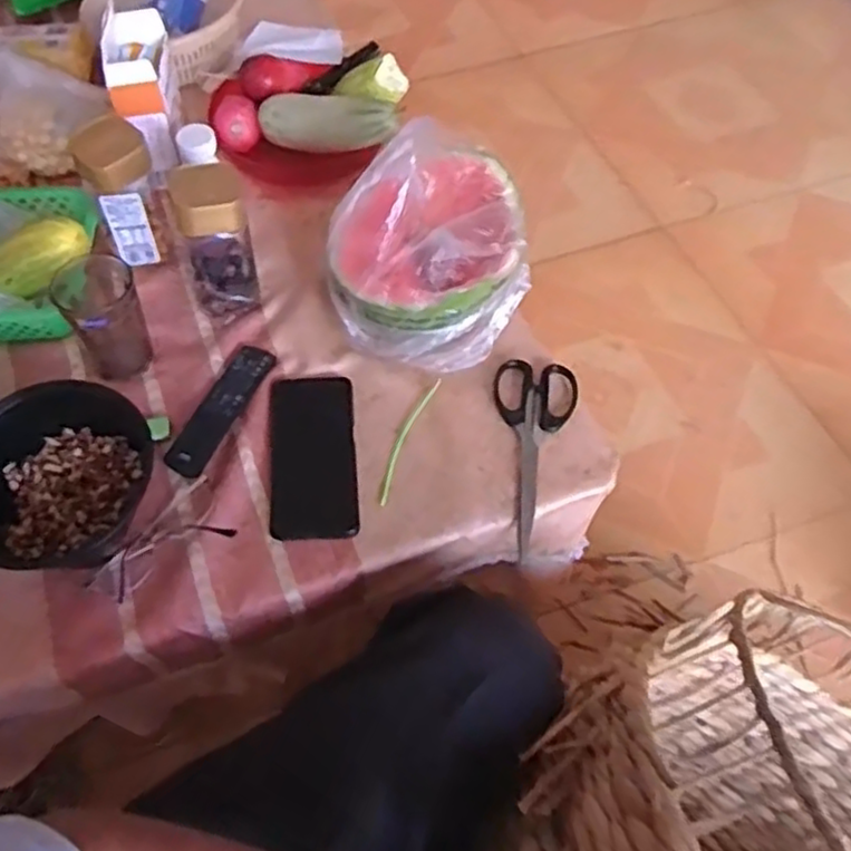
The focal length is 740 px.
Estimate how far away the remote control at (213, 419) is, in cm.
69.0
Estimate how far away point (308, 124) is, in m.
0.815
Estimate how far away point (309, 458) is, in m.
0.669
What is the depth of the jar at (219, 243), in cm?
73.0
